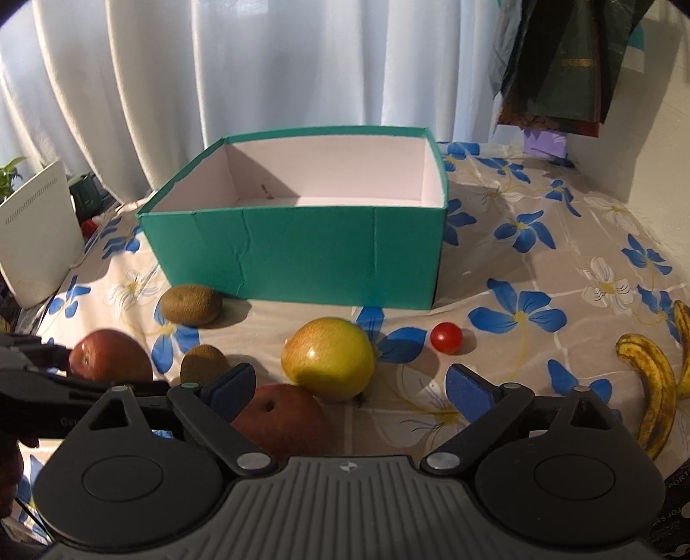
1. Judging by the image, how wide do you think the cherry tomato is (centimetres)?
About 2.8cm.
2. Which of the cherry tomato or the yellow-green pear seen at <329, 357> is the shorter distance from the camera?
The yellow-green pear.
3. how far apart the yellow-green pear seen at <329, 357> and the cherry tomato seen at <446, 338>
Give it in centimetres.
About 10.3cm.
